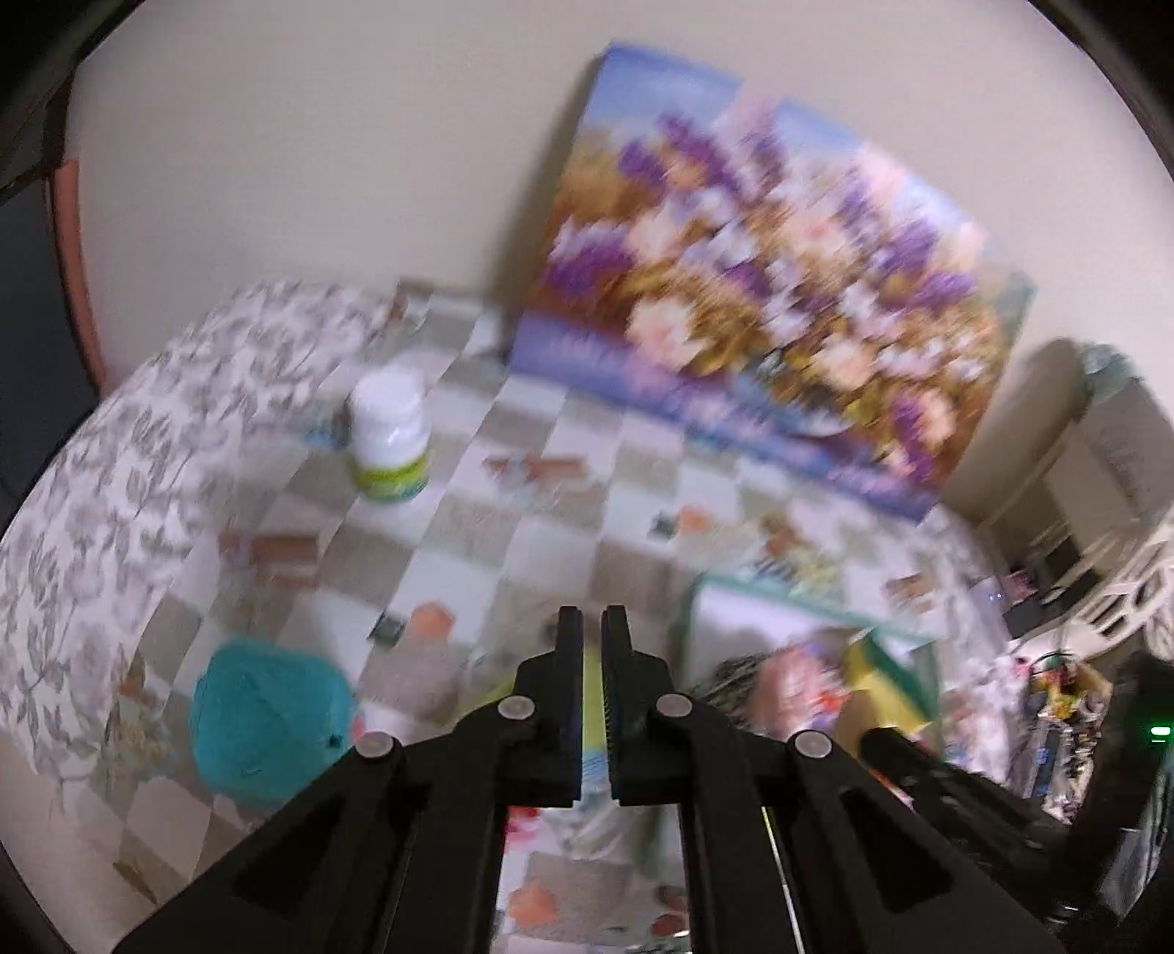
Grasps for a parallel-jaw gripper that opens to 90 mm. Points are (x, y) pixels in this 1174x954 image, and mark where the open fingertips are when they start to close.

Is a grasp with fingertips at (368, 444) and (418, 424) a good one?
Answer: No

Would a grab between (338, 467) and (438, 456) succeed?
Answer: No

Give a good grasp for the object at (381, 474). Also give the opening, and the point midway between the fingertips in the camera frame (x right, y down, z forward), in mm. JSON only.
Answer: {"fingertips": [[336, 434], [440, 421]], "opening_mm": 77, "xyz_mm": [-140, -54, 296]}

